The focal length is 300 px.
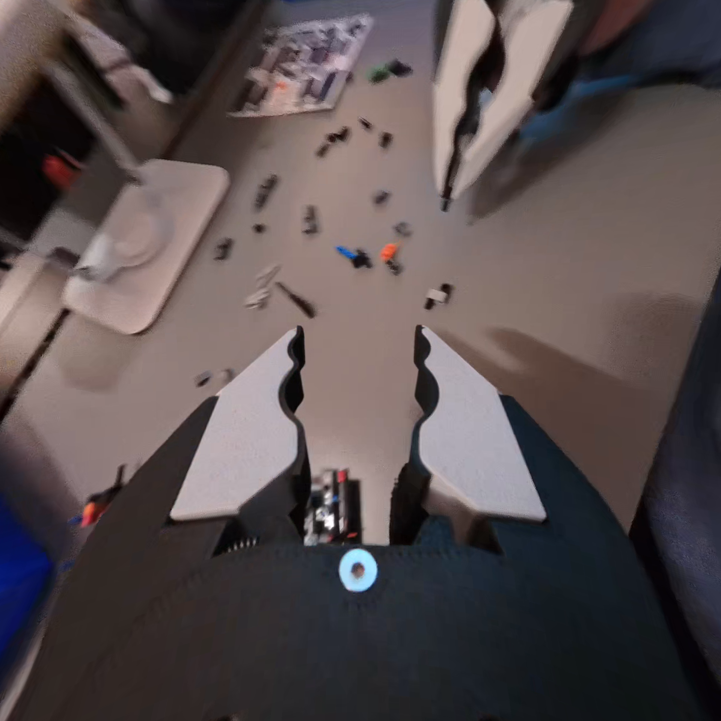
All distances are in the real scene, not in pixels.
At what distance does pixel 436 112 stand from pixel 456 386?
0.205 metres

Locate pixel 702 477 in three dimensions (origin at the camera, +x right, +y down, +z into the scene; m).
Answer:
(0.195, 0.067, 0.172)

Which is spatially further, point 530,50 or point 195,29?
point 195,29

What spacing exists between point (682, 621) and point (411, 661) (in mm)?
282

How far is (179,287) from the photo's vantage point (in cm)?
34.1

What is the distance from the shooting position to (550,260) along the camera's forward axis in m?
0.235

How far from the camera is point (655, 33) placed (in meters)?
0.218

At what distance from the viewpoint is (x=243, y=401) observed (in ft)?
0.292

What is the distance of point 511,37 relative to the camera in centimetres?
17.3

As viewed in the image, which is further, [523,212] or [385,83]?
[385,83]

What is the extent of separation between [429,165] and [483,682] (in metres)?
0.344

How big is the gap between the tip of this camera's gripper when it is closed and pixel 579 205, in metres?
0.223

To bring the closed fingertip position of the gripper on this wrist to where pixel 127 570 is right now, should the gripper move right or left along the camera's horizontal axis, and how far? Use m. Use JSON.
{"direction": "left", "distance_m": 0.041}

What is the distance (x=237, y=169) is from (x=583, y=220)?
37.1 centimetres

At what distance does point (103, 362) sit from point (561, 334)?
454 mm

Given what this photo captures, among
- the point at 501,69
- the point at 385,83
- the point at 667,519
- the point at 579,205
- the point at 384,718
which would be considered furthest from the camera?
the point at 385,83

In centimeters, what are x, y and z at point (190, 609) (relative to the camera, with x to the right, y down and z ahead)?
(-2.5, 3.7, 4.5)

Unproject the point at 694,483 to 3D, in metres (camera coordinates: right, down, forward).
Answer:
(0.195, 0.072, 0.176)

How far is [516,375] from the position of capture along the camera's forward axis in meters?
0.220

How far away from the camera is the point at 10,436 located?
35.2cm

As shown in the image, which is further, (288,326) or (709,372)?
(288,326)

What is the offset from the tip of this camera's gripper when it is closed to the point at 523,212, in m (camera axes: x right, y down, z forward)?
(0.136, -0.108, 0.100)

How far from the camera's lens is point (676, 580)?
0.188 m

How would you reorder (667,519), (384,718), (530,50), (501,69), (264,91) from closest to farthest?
(384,718)
(530,50)
(667,519)
(501,69)
(264,91)

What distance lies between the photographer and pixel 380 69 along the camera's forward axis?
0.338 m

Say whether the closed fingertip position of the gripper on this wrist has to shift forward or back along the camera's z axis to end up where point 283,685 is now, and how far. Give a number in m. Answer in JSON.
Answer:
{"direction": "back", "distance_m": 0.113}

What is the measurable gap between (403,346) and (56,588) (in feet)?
1.278
